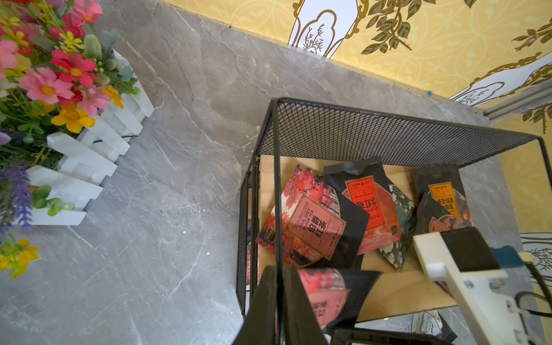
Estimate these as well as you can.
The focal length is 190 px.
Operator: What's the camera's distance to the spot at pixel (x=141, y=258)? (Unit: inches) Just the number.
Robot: 11.3
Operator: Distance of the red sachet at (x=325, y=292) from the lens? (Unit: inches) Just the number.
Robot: 6.4
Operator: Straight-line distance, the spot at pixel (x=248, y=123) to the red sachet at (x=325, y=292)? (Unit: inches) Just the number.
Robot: 12.2
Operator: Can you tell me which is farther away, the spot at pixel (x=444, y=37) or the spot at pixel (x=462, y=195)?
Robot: spot at pixel (x=444, y=37)
